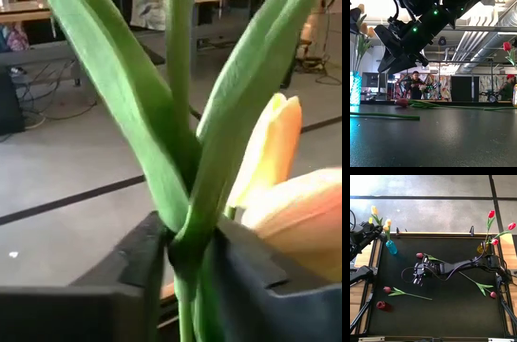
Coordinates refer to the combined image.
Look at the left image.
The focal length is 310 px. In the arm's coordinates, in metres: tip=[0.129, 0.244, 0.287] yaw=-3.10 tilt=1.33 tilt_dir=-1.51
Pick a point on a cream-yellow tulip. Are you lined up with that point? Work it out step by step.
Cream-yellow tulip: pixel (330, 220)
Going straight down, the gripper lands at: (188, 227)
Offset right in the image: about 0.047 m
Offset up in the image: about -0.004 m
Image right, in the arm's axes = (cos(yaw), sin(yaw)) = (cos(-3.10), sin(-3.10)) = (-0.999, -0.042)
Image up, in the arm's axes = (-sin(yaw), cos(yaw)) = (0.042, -0.999)
Move = offset right * image right + offset up * image up = 0.047 * (-0.999, -0.042) + (-0.004) * (0.042, -0.999) = (-0.047, 0.002) m
New position = tip + move = (0.129, 0.244) + (-0.047, 0.002) = (0.082, 0.246) m
Length of the move = sqrt((-0.047)^2 + 0.002^2) = 0.047 m
Lined up (within 0.02 m)? 0.047 >= 0.02, so no
